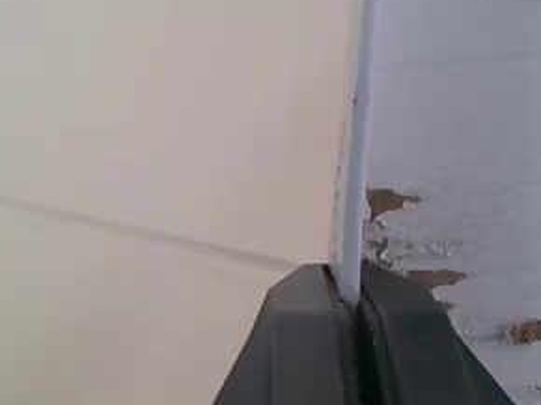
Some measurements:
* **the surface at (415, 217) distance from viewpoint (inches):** 4.9
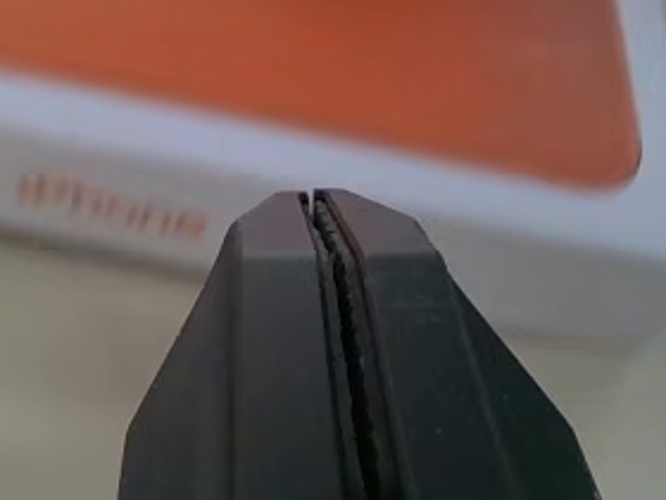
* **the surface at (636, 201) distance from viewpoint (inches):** 6.0
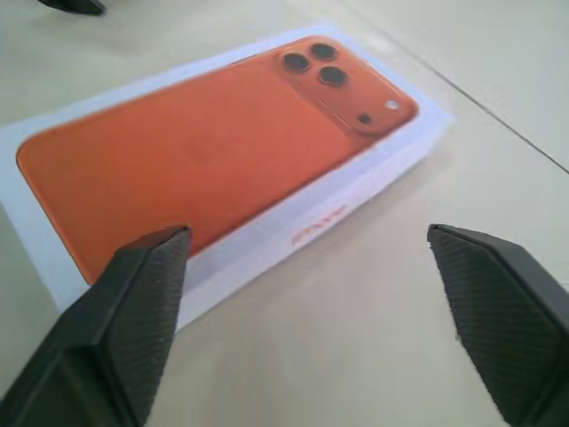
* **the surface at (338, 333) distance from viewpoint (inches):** 5.4
